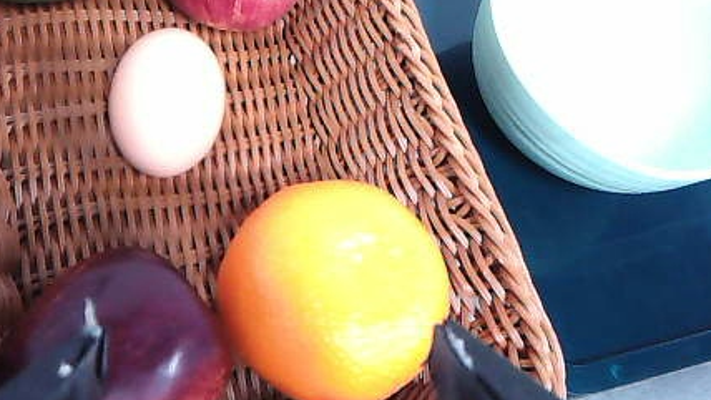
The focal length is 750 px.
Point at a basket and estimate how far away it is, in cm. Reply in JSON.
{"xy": [7, 181], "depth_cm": 28.1}
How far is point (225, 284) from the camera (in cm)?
24.9
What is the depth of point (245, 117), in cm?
32.6
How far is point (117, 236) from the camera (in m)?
0.285
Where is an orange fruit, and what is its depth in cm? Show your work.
Position in the image: (331, 289)
Opposite edges: (254, 212), (416, 374)
Size in the image = √((416 - 254)² + (374 - 212)²) = 229 px
True size ≈ 7.4 cm
Depth = focal length · true size / size in the image = 750 · 7.4 / 229 = 24.2 cm
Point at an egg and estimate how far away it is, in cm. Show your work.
Position in the image: (168, 87)
Opposite edges: (166, 29), (166, 176)
Size in the image = 176 - 29 = 147 px
True size ≈ 5.6 cm
Depth = focal length · true size / size in the image = 750 · 5.6 / 147 = 28.6 cm
